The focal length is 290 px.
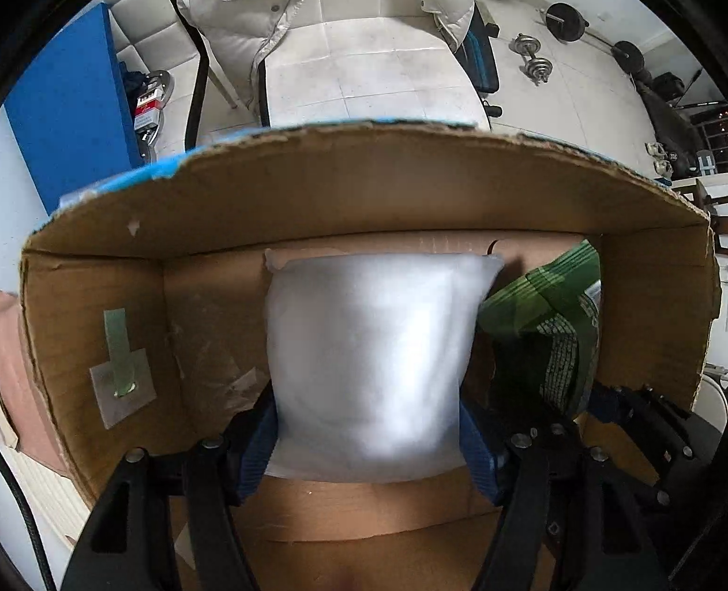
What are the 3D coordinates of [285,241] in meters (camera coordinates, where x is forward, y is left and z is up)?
(0.151, 0.043, 0.029)

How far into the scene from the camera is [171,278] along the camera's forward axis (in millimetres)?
148

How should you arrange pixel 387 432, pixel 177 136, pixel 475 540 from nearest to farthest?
1. pixel 387 432
2. pixel 475 540
3. pixel 177 136

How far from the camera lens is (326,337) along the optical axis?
0.345 ft

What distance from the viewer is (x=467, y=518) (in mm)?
187

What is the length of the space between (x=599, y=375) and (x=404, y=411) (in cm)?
19.8

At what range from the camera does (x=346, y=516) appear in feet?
0.577

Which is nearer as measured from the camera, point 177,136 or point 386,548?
point 386,548

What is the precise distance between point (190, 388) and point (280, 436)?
9.4 cm

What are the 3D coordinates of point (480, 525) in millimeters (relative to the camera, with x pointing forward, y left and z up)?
(173, -101, -196)

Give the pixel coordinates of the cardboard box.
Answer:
(362,194)

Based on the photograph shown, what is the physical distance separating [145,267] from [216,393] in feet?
0.296

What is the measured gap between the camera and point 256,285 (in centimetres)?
15.6

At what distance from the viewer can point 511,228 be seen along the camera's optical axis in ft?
0.518

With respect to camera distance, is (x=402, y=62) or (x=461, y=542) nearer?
(x=461, y=542)

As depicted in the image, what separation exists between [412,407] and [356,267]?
0.186ft

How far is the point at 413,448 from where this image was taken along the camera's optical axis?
0.100 metres

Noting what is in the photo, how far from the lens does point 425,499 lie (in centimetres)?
18.3
